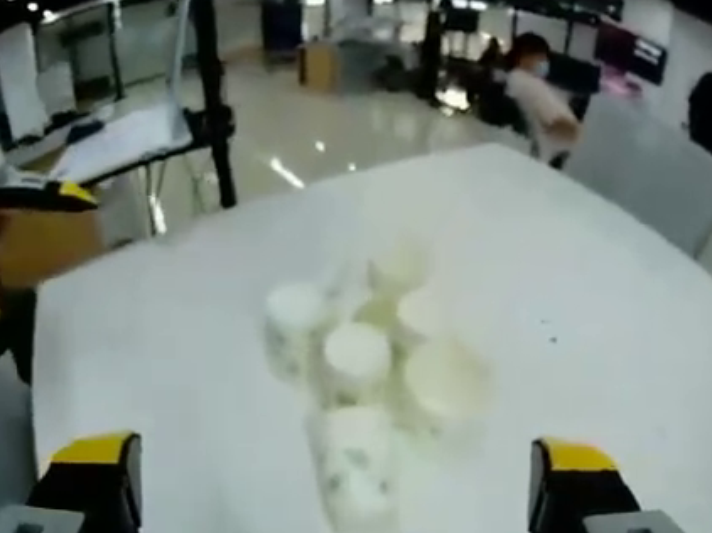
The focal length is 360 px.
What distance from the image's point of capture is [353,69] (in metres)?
4.633

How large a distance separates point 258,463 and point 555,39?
18.962ft

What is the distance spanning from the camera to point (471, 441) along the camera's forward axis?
0.963 ft

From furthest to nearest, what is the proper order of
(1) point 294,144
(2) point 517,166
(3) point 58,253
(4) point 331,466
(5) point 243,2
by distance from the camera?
(5) point 243,2 > (1) point 294,144 > (3) point 58,253 > (2) point 517,166 > (4) point 331,466

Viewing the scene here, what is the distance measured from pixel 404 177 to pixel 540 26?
17.256ft

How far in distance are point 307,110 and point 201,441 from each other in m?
4.423

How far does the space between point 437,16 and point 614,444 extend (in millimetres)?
5245

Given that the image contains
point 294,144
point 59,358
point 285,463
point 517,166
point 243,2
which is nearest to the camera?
point 285,463

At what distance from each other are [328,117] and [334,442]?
4149 mm

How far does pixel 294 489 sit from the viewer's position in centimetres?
25.1

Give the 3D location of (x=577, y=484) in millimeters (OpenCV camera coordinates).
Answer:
(59, 55, 66)

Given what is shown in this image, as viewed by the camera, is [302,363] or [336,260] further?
[336,260]

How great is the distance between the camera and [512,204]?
26.47 inches

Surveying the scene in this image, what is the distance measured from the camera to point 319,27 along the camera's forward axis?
450.6cm

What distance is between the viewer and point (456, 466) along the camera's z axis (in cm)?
27.4

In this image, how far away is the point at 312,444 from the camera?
28.7 cm

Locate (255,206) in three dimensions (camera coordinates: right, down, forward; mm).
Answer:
(-175, -107, 607)

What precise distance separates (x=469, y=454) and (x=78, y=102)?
6926 mm

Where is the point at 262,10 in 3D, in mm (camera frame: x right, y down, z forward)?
(-1348, -3976, 4346)

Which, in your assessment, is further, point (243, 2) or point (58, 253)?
point (243, 2)

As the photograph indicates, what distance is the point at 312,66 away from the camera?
467.3 centimetres

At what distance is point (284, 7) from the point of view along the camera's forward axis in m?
4.330

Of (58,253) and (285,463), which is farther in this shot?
(58,253)
